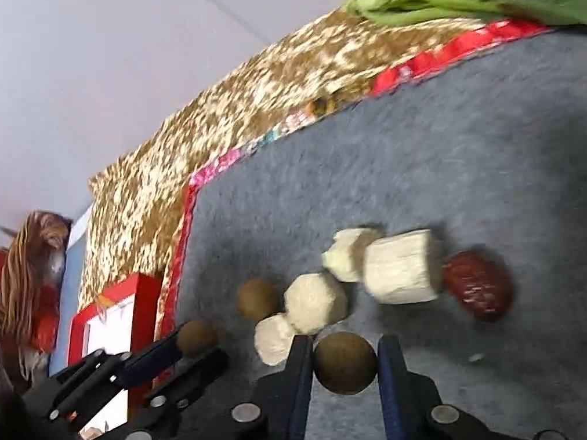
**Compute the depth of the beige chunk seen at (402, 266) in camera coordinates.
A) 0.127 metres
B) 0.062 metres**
A

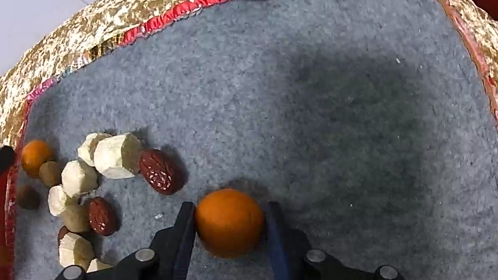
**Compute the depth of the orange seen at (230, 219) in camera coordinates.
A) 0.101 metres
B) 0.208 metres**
A

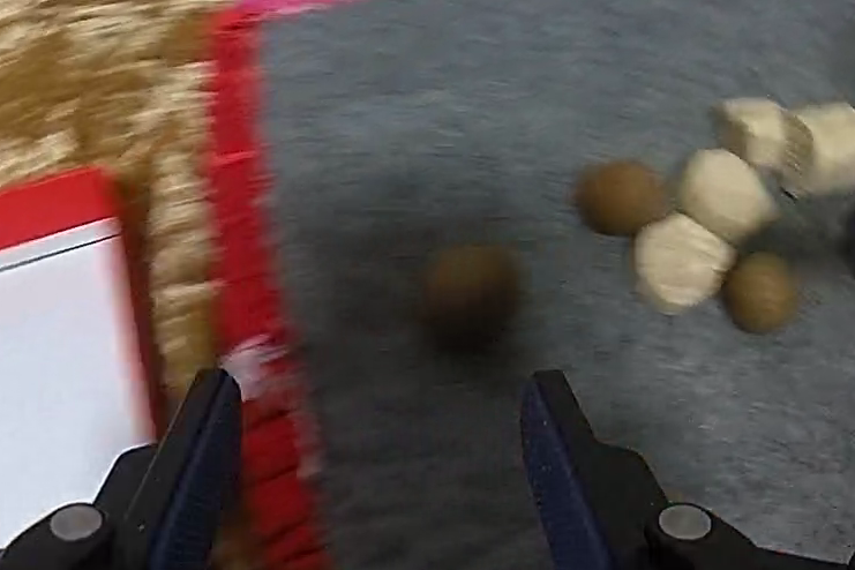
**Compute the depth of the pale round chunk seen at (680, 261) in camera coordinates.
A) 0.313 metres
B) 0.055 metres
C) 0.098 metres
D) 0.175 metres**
D

